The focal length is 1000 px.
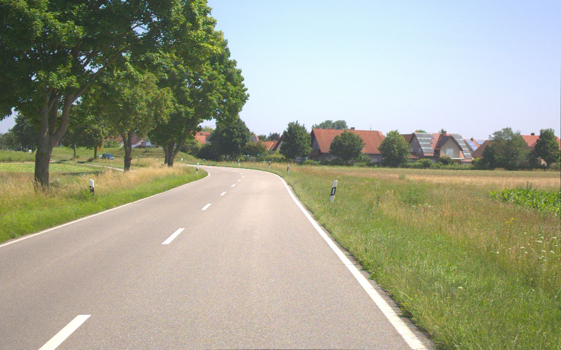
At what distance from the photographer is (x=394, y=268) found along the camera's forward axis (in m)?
12.4

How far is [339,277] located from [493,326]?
5.29 meters

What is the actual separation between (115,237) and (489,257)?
25.8 feet

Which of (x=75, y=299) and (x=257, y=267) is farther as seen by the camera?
(x=257, y=267)

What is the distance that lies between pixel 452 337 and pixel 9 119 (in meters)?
33.8

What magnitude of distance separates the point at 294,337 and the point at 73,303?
297 centimetres

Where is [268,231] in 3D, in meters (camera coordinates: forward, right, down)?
(20.92, -0.20, 1.24)

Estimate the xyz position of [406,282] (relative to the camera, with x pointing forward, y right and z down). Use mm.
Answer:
(11254, 1441, 1244)

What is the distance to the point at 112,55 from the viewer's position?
41.3m

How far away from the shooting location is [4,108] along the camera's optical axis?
40187 mm

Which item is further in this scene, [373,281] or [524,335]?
[373,281]

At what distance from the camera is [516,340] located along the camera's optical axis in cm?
740

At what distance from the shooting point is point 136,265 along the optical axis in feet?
46.8

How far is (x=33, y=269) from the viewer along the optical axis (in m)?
13.7

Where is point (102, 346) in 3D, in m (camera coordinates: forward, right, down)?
(8.10, -1.43, 1.41)

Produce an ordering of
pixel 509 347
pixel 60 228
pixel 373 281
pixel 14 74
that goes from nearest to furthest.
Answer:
pixel 509 347 < pixel 373 281 < pixel 60 228 < pixel 14 74

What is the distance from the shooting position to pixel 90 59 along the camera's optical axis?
36.1 metres

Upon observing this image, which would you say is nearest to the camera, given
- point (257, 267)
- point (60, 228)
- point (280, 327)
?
point (280, 327)

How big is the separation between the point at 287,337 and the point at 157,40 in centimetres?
2731

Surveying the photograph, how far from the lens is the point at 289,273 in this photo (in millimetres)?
13402

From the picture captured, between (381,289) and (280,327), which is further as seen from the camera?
(381,289)

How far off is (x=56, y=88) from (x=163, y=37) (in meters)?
4.17

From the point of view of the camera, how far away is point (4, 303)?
34.4 ft
